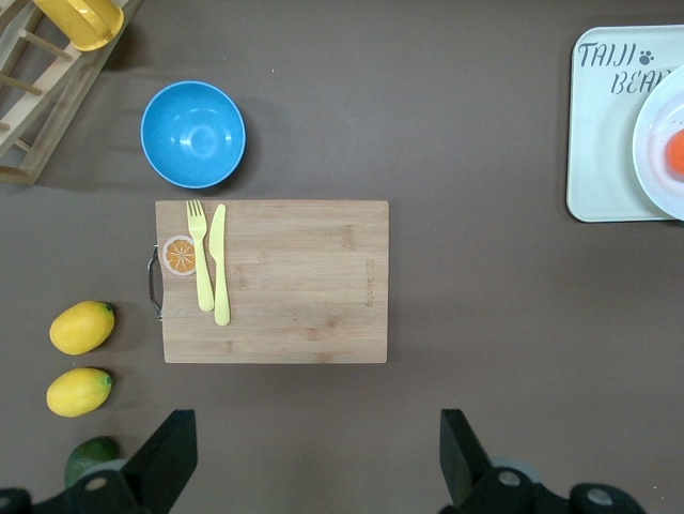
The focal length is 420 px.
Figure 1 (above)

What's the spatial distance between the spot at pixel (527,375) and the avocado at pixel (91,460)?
0.646 m

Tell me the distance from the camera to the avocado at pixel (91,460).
0.579 m

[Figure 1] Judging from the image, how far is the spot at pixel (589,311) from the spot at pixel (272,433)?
0.513 m

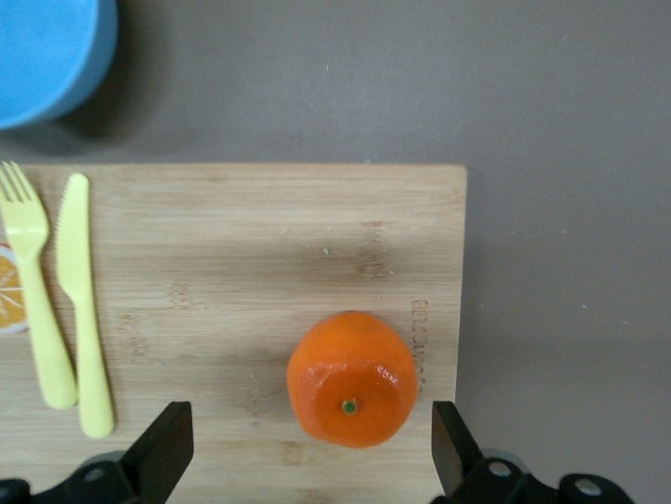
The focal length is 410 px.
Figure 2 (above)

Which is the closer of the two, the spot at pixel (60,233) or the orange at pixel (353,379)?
the orange at pixel (353,379)

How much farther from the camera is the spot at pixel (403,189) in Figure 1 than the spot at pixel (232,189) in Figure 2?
0.345 m

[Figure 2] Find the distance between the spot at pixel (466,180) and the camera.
0.244 m

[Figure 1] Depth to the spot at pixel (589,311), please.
0.617 m

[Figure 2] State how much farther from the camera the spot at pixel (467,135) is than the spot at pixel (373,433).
0.037 m

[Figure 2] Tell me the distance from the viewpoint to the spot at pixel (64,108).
0.213 m

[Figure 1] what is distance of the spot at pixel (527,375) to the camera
0.628 m

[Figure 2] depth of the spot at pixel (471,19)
0.240 m

